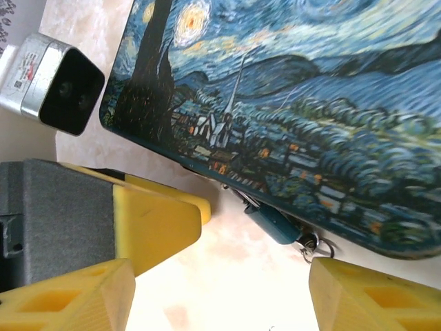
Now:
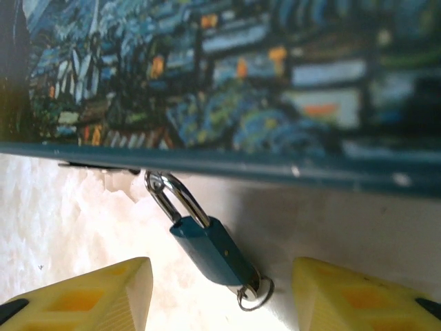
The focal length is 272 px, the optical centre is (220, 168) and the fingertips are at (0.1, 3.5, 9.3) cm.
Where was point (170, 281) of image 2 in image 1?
[240, 237]
